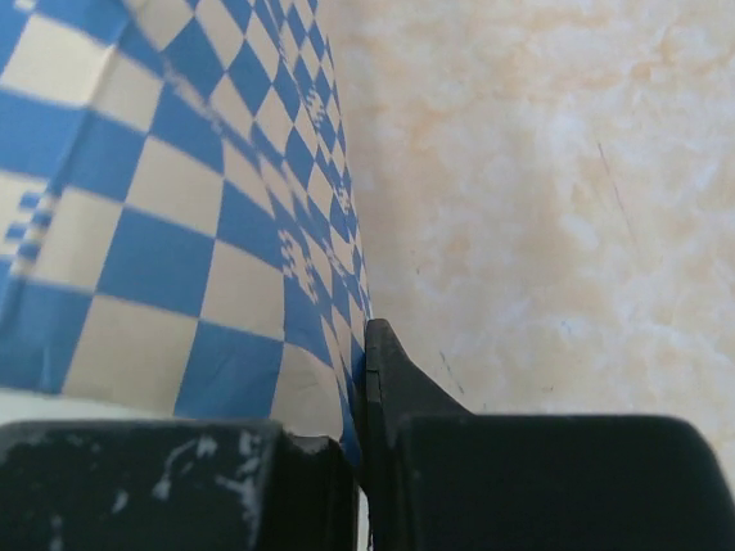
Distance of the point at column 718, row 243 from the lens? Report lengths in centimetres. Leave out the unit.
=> 27.2
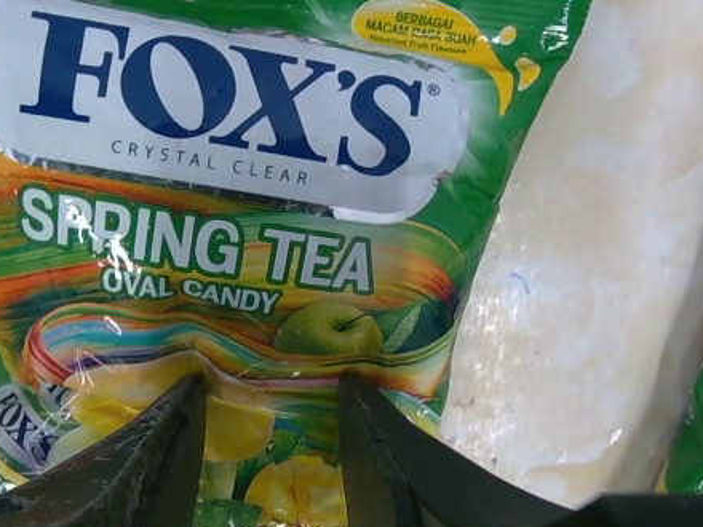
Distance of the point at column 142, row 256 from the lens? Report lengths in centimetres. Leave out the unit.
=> 12.2
